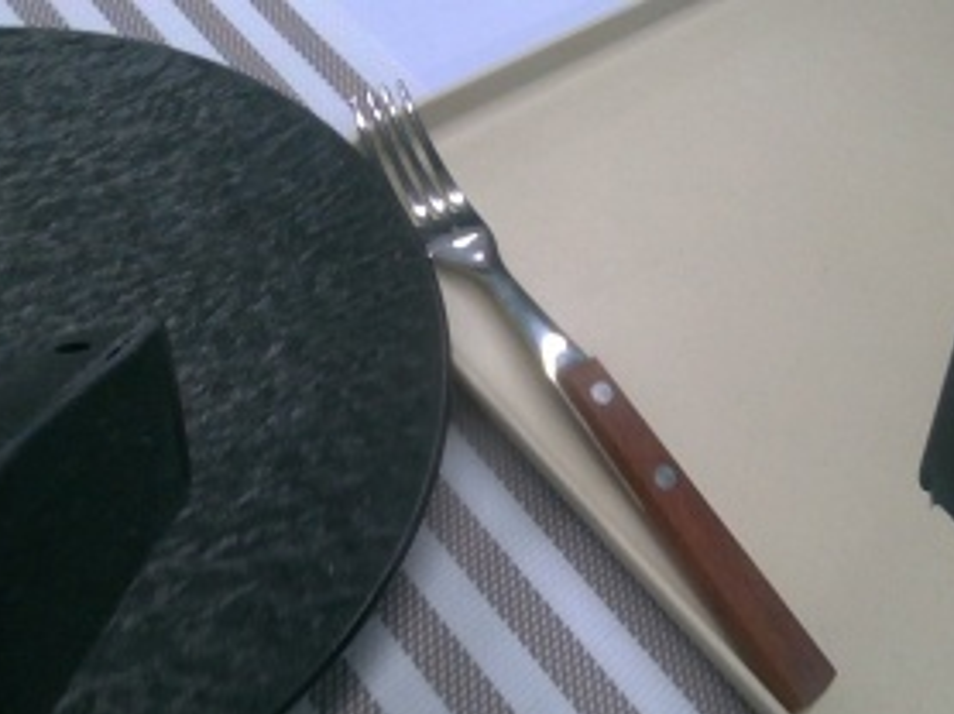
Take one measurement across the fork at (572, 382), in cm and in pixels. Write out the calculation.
True span ≈ 22.2 cm
Opposite edges: (362, 97), (809, 702)
Apparent span = sqrt((809 - 362)^2 + (702 - 97)^2) = 752 px
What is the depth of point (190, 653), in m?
0.150
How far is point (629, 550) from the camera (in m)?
0.183
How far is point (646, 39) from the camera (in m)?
0.287
